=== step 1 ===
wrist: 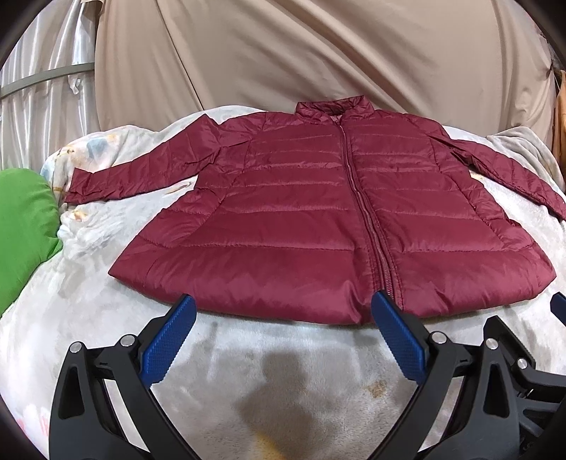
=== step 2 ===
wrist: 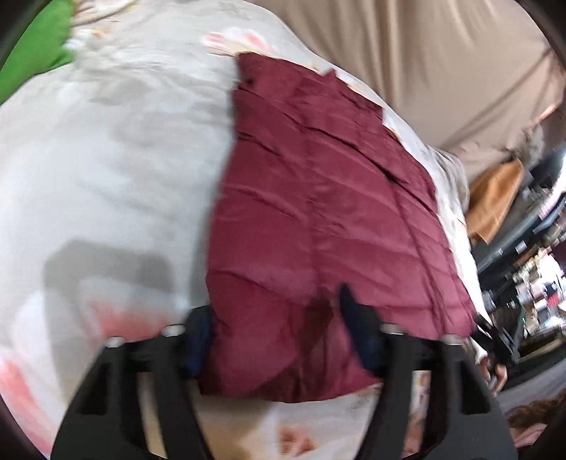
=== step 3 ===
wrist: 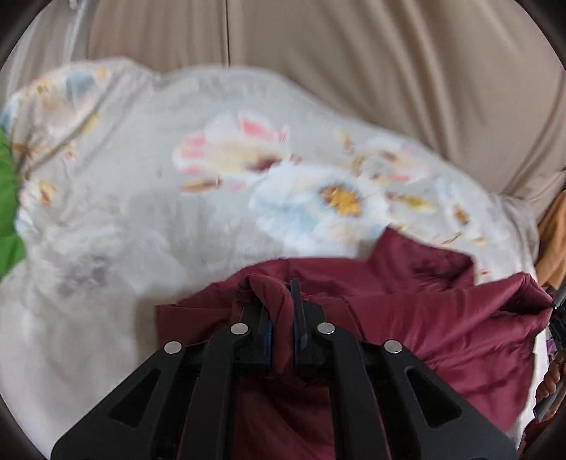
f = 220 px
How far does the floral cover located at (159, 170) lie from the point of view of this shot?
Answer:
273 millimeters.
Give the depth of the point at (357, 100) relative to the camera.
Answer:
402 millimeters.
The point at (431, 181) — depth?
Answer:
394 millimeters.
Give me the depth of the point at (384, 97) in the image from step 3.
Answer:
379 millimeters.
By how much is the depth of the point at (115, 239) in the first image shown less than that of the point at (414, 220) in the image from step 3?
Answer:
79 millimeters.
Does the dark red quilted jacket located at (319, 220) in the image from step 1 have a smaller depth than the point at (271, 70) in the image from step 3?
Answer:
Yep.
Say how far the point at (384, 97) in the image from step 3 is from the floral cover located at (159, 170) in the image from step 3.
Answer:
465 millimeters.
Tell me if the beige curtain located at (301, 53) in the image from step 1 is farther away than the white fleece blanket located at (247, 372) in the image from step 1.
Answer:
Yep.
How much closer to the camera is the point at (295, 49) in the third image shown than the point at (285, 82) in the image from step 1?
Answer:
136 millimeters.
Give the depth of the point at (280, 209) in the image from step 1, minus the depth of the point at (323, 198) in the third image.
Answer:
-74 millimeters.
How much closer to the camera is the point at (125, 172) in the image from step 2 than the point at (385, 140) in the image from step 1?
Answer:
229 millimeters.
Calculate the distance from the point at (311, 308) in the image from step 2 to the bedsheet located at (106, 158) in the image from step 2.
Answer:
186 millimeters.
